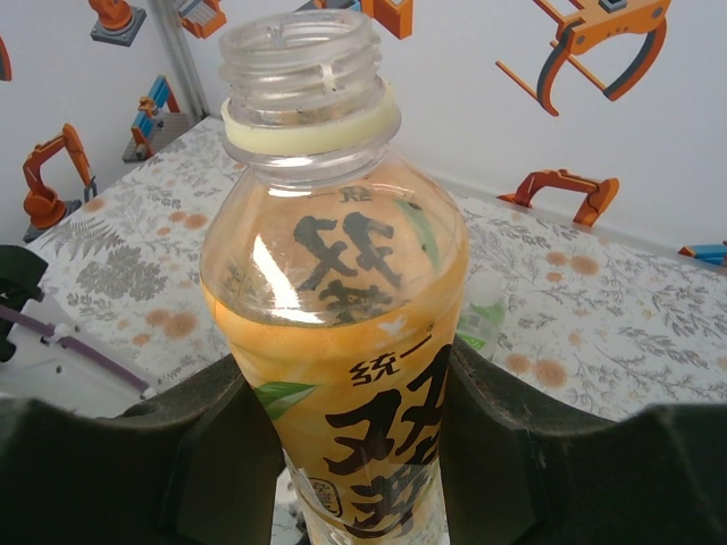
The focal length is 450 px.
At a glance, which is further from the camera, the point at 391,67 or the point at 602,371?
the point at 391,67

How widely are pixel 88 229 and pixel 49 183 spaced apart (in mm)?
143

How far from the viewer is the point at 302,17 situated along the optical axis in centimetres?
7.6

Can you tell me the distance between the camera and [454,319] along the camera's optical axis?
9.5 centimetres

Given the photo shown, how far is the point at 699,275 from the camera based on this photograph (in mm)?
651

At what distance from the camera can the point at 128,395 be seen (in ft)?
1.248

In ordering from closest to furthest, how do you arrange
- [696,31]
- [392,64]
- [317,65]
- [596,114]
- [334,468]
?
1. [317,65]
2. [334,468]
3. [696,31]
4. [596,114]
5. [392,64]

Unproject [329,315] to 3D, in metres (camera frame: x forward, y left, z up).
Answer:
(0.076, 0.006, -0.008)

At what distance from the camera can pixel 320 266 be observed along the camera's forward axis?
7.7 centimetres

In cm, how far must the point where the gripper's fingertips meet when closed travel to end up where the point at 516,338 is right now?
49.8

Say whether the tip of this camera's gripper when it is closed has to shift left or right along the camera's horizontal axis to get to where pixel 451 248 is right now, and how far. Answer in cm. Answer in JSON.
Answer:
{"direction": "right", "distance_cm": 1.8}

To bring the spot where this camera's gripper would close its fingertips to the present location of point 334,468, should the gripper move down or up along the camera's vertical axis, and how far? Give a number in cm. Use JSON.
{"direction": "down", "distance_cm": 2.8}

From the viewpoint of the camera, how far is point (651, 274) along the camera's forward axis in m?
0.657

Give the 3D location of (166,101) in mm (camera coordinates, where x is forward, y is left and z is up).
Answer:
(986, 443, 376)

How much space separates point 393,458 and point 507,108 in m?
0.691

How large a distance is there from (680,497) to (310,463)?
8.9cm

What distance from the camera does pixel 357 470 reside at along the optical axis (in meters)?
0.108

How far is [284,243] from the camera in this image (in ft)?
0.256

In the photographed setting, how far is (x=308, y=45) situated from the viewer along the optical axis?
6.9cm

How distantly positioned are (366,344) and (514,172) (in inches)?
29.59

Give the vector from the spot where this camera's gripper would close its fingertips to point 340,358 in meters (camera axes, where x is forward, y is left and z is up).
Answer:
(-0.071, 0.003, 0.004)

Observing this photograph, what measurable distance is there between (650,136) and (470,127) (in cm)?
26.2

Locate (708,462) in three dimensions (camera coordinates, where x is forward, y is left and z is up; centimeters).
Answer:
(3.2, -2.5, -1.4)

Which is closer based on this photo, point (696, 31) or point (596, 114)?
point (696, 31)

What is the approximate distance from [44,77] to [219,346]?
0.580 metres

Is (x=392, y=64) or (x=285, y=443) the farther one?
(x=392, y=64)

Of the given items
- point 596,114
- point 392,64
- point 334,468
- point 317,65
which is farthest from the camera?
point 392,64
